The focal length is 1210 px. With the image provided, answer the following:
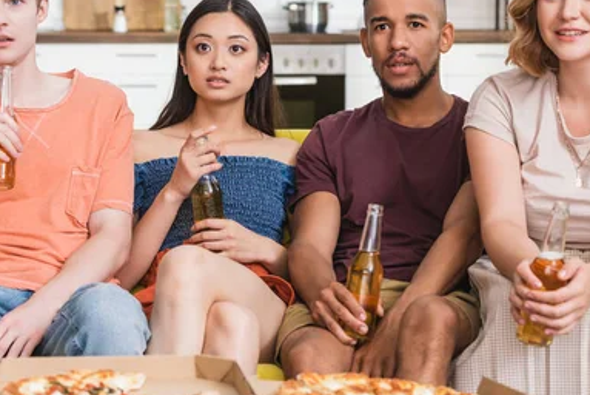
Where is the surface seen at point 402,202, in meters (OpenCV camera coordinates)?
(0.23, 0.01, 2.61)

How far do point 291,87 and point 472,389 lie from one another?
334 cm

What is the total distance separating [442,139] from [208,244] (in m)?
0.57

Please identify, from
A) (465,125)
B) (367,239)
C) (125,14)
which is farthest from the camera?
(125,14)

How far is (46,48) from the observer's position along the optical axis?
5.42m

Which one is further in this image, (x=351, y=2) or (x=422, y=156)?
(x=351, y=2)

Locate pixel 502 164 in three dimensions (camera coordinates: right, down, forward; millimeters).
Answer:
(405, -65, 2370)

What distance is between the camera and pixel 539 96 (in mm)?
2456

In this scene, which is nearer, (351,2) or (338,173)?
(338,173)

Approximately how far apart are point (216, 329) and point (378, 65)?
770 mm

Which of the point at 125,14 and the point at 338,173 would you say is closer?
the point at 338,173

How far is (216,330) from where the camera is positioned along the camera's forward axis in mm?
2236

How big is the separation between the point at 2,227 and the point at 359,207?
2.46ft

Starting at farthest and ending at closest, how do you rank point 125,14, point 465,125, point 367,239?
point 125,14 → point 465,125 → point 367,239

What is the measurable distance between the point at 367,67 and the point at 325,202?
9.63 ft

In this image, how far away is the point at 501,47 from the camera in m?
5.54

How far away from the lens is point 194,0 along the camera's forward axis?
6032mm

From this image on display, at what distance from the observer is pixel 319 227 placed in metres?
2.55

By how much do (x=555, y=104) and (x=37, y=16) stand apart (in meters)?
1.07

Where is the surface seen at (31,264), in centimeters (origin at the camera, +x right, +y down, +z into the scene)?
(-51, 13, 236)

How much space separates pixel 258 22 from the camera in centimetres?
279

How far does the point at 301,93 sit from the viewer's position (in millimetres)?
5449

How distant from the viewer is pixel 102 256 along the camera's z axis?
7.69 feet
